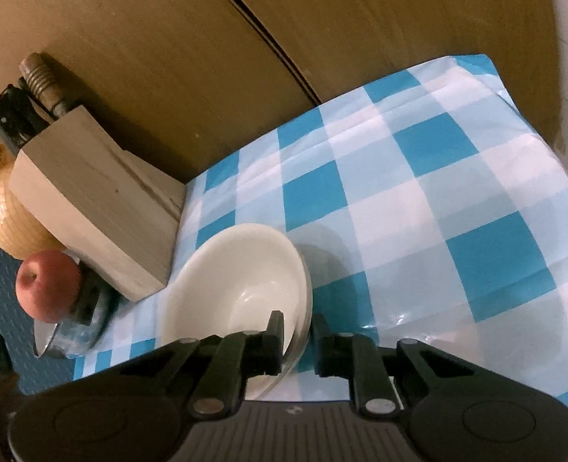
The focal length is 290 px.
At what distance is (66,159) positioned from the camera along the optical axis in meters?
0.228

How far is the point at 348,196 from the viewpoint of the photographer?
221 mm

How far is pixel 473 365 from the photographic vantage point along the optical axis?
0.063 metres

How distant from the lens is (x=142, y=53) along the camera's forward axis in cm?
24.8

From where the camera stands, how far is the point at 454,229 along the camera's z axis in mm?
160

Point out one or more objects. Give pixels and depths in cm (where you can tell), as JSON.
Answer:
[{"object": "glass lid", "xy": [69, 332]}, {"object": "wooden knife block", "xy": [93, 207], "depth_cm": 24.4}, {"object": "red apple", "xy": [47, 285], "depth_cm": 21.8}, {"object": "yellow netted fruit", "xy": [10, 222]}]

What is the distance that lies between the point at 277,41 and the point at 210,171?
187 millimetres

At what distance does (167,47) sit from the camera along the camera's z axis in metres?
0.248

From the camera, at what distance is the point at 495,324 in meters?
0.119

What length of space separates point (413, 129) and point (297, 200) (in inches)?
4.64

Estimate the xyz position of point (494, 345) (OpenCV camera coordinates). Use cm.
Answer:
(10.9, 5.7, 11.4)

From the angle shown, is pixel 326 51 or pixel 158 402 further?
pixel 326 51

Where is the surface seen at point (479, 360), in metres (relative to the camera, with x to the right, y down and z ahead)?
(0.100, 0.065, 0.115)

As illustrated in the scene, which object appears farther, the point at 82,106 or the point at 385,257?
the point at 82,106

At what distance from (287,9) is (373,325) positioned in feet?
0.928

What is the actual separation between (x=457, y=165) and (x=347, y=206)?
89 millimetres

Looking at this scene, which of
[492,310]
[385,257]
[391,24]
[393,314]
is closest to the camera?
[492,310]

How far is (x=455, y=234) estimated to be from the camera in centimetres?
15.8
